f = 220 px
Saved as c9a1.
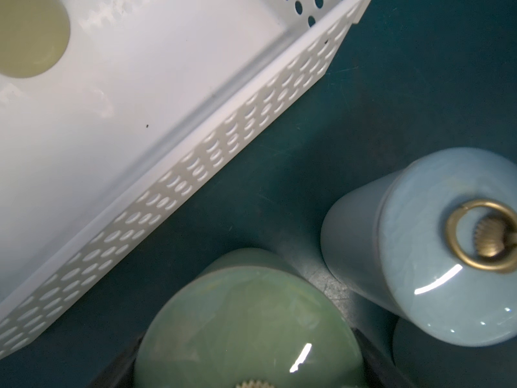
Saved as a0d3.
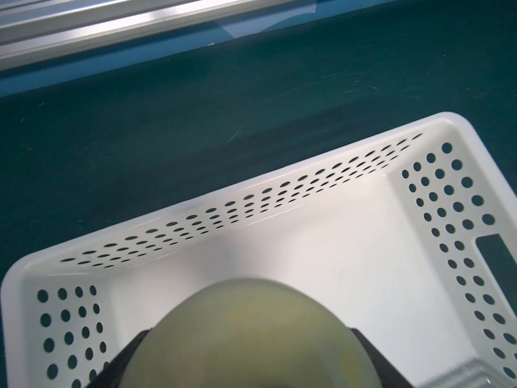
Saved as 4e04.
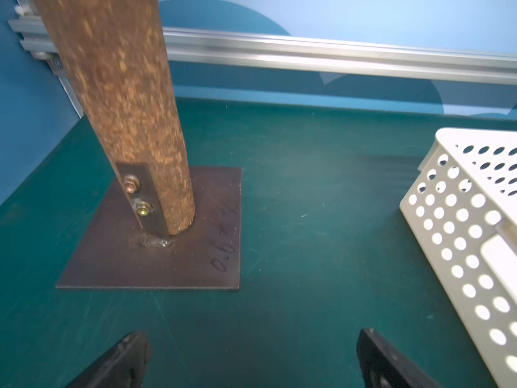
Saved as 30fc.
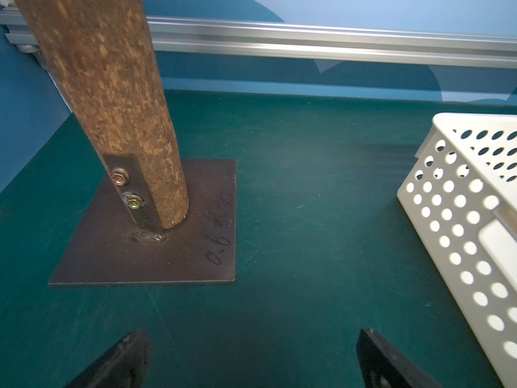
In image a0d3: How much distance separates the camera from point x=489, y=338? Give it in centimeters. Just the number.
18.4
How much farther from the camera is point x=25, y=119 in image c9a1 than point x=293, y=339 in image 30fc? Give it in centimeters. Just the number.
3.1
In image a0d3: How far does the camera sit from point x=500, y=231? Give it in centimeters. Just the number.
15.6
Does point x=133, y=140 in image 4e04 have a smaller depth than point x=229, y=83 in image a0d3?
yes
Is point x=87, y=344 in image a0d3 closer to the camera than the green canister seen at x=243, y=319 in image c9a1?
no
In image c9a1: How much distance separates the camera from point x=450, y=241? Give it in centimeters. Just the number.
8.3
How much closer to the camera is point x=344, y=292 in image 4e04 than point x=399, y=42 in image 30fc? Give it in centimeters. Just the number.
14.3
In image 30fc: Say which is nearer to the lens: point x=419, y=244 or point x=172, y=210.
point x=172, y=210
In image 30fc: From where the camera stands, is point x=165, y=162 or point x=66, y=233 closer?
point x=165, y=162
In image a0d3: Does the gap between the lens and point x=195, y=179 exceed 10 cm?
yes
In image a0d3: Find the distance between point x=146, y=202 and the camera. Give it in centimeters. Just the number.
22.4
